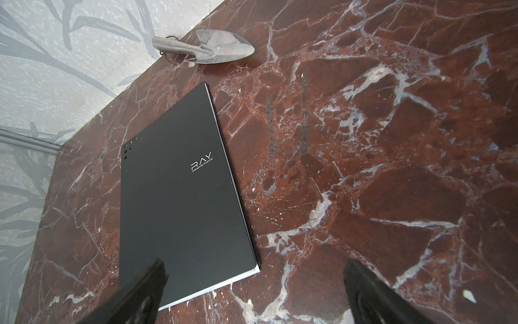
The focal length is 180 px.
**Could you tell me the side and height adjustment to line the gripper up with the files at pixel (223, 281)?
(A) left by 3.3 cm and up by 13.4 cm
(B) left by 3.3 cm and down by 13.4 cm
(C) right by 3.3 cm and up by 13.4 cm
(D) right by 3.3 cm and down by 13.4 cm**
B

